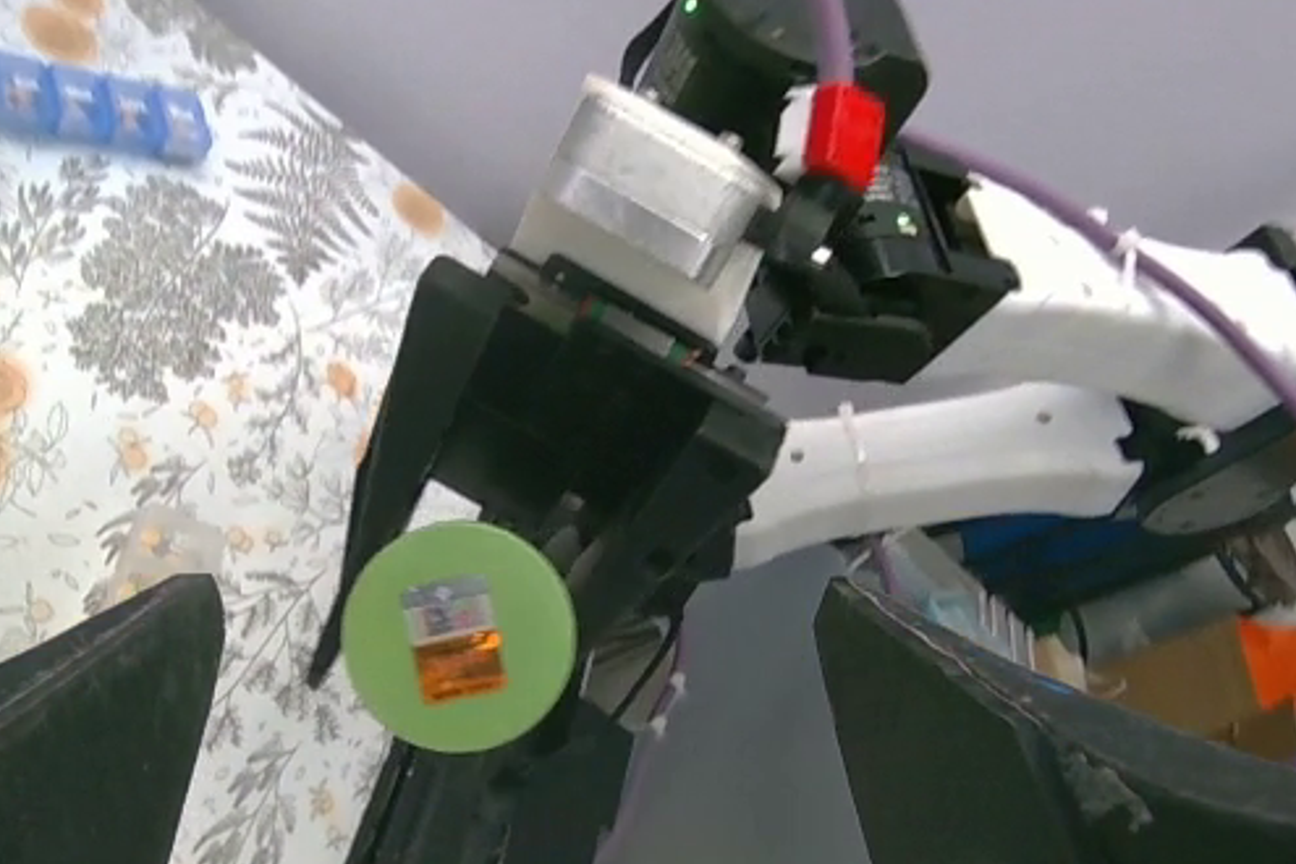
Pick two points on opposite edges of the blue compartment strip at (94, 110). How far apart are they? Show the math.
True size: about 4.1 cm
Opposite edges: (88, 146), (102, 71)
Apparent size = sqrt((102 - 88)^2 + (146 - 71)^2) = 76 px
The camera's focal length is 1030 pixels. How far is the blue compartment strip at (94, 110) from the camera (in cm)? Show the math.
Distance from the camera = focal length * true size / apparent size = 1030 * 4.1 / 76 = 55.6 cm
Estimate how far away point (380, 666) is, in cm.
21.7
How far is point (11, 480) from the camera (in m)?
0.44
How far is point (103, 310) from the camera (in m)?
0.51
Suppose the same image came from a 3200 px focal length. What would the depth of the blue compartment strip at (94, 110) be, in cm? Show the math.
Distance from the camera = focal length * true size / apparent size = 3200 * 4.1 / 76 = 172.6 cm
